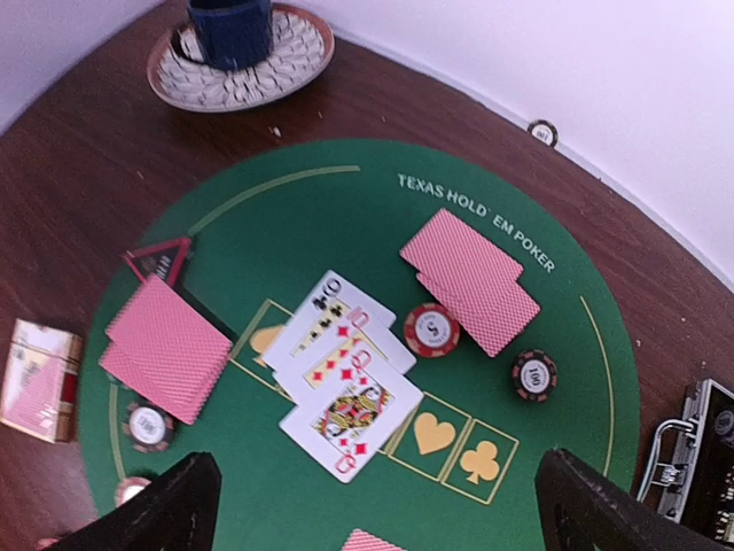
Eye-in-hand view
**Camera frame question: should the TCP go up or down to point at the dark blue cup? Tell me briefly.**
Shift up.

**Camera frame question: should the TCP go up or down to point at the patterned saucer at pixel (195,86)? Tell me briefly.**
Shift up.

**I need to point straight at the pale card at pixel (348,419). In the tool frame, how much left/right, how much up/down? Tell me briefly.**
Go 0.020 meters left and 0.115 meters down.

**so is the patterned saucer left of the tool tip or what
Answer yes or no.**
yes

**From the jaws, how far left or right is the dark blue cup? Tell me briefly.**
About 0.139 meters left.

